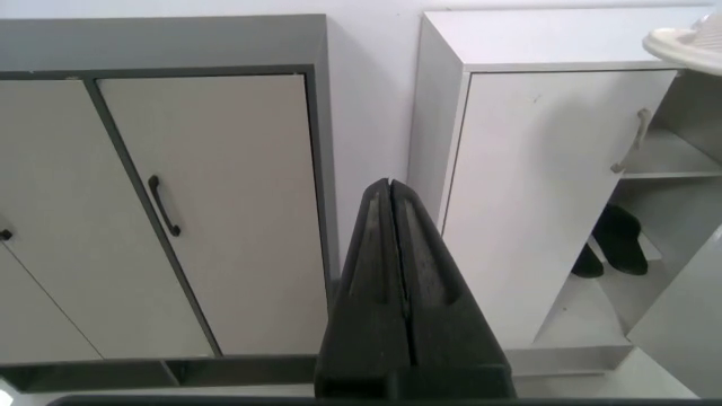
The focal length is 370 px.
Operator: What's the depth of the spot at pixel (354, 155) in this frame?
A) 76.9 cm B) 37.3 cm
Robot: A
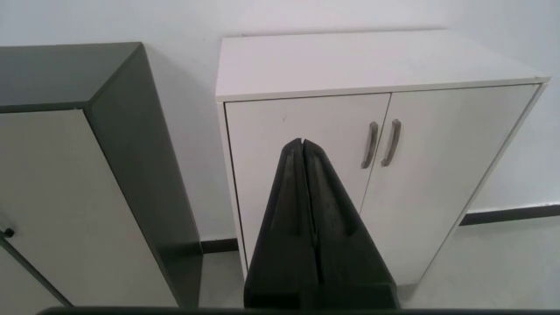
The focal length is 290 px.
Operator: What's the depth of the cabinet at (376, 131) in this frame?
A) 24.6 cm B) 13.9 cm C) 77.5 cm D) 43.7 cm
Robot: D
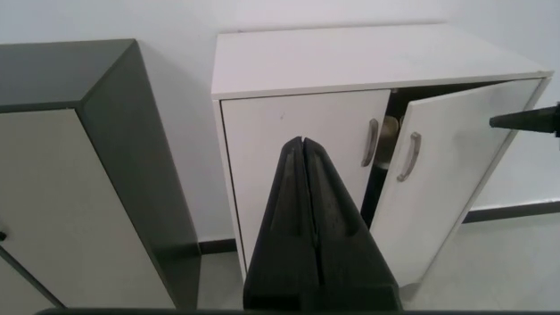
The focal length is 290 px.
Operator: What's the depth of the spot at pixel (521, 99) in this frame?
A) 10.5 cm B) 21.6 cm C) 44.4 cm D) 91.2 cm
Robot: C
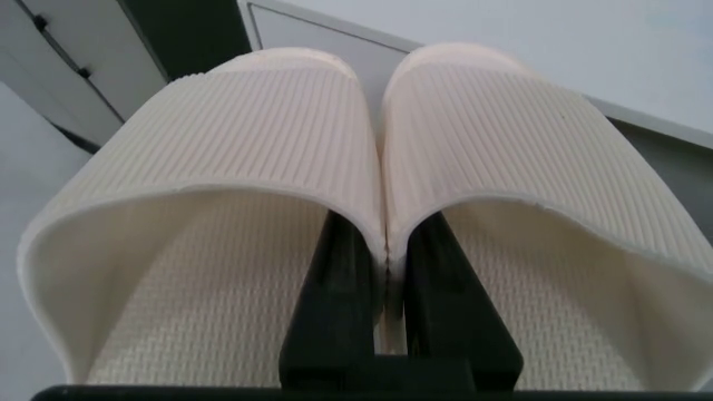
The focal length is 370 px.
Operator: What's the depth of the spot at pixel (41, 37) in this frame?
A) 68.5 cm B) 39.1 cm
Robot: B
